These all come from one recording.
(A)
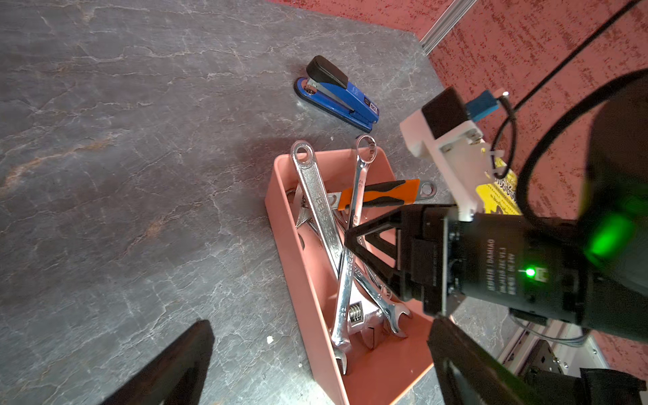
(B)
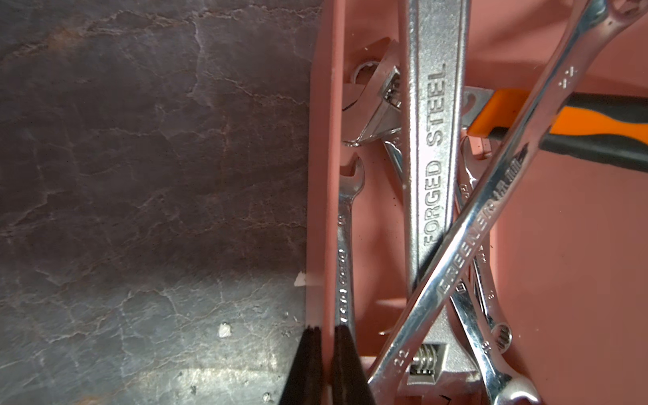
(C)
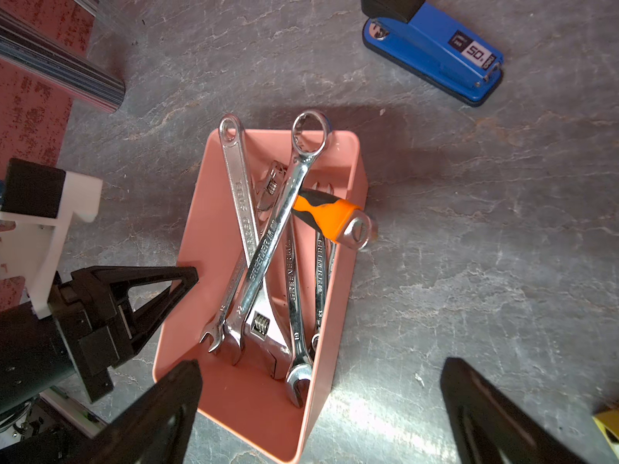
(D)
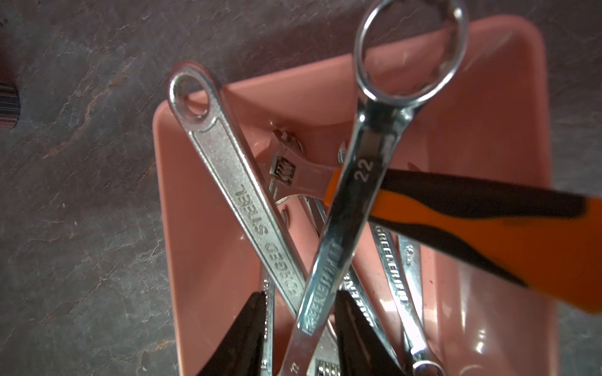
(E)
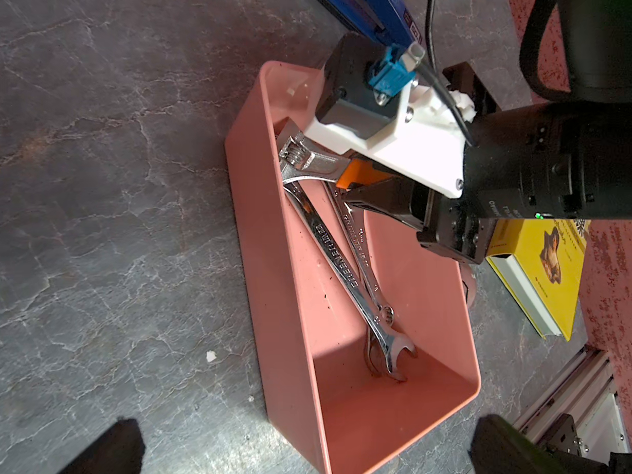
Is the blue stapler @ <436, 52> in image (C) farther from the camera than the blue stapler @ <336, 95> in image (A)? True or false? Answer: False.
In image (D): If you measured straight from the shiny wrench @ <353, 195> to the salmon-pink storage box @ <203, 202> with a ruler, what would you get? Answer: 9.2 centimeters.
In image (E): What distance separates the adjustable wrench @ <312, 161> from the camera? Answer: 26.8 centimeters.
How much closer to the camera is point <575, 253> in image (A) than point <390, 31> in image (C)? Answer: 14.5 centimeters.
